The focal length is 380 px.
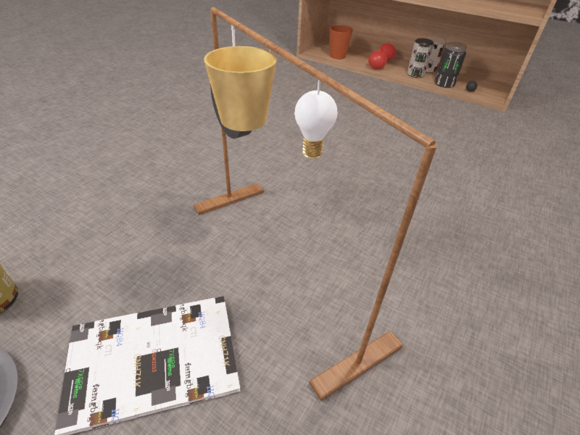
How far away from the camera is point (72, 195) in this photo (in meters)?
0.848

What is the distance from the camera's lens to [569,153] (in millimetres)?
1069

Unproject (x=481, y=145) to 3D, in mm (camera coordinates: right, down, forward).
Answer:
(547, -207, 1082)

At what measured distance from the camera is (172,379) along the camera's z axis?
54.3 centimetres

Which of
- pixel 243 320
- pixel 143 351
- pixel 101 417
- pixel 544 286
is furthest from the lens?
pixel 544 286

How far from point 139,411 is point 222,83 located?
1.455 feet

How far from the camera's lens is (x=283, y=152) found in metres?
1.012

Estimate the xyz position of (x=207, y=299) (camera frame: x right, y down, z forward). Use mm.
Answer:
(-141, 141, 645)

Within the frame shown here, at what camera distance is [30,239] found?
0.744 metres

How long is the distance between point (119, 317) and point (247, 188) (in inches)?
15.31

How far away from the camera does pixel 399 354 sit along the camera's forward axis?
0.597 metres

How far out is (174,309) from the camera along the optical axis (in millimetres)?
628

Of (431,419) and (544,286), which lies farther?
(544,286)

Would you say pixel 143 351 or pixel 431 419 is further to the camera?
pixel 143 351

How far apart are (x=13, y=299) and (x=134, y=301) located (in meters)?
0.195

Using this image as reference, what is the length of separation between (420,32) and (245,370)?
141.6 centimetres

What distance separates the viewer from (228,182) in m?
0.817

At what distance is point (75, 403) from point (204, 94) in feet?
3.250

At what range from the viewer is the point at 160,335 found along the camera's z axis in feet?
1.945

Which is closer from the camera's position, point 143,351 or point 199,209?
point 143,351

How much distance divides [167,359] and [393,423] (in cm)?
33.7

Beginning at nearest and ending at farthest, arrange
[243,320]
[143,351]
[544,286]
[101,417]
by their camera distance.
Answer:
[101,417] → [143,351] → [243,320] → [544,286]

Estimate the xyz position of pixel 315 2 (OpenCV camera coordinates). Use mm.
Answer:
(101, -846, 1486)
